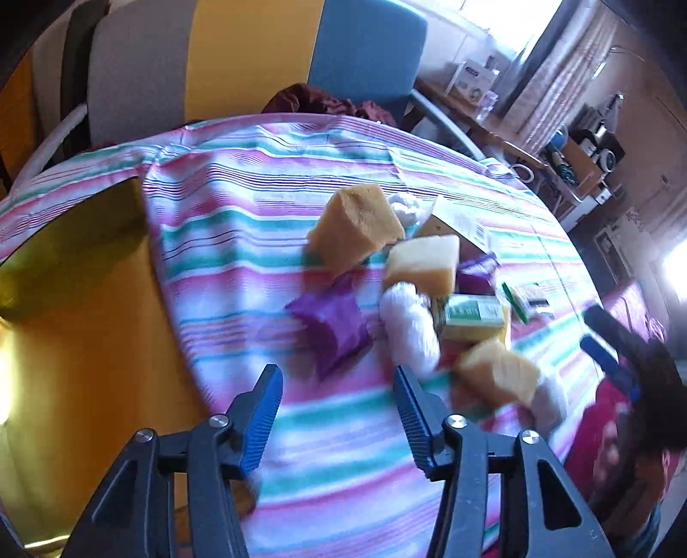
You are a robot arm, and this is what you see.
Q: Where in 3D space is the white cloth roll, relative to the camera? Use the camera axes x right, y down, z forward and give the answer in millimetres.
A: (56, 19, 197)
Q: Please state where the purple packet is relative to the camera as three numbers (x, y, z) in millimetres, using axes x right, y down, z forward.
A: (-5, 17, 179)
